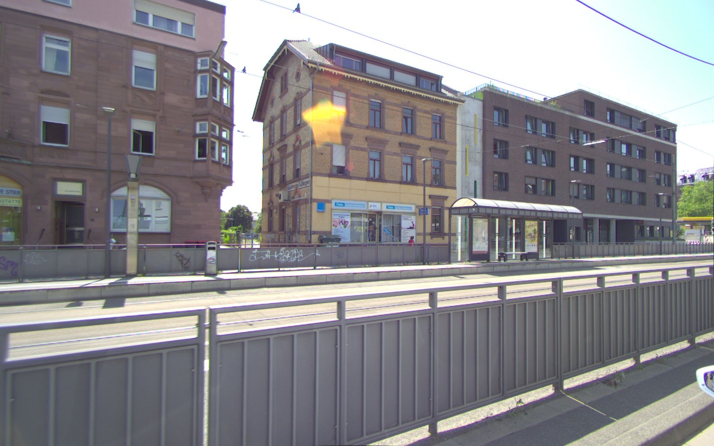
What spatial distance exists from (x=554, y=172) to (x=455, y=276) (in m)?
32.1

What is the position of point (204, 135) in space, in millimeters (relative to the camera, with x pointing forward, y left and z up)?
(21207, 8998, 5005)

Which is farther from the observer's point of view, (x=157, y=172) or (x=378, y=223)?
(x=378, y=223)

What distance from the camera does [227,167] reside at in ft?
73.4

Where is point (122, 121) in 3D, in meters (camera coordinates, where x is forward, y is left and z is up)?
(19.09, 12.39, 5.21)

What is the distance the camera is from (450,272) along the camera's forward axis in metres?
13.9

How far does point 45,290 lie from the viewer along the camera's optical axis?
27.4 feet

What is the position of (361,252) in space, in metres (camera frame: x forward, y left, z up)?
(15.32, -0.08, -1.07)

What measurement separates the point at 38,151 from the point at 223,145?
864 centimetres

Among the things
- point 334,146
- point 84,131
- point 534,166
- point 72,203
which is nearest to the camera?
point 84,131

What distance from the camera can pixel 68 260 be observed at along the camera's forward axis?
10361 millimetres

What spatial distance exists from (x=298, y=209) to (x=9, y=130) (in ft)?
50.6

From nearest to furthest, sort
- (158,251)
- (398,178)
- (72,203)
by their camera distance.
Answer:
(158,251)
(72,203)
(398,178)

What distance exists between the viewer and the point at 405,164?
29.1 meters

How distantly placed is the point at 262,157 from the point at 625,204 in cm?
4444

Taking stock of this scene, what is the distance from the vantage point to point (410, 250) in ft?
54.5

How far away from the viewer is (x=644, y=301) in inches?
159

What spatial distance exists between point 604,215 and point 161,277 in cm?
5328

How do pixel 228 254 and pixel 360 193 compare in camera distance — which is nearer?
pixel 228 254

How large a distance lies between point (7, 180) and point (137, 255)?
11275 mm

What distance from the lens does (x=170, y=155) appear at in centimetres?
2025

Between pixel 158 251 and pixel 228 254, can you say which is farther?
pixel 228 254

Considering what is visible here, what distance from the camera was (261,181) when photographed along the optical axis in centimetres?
3483
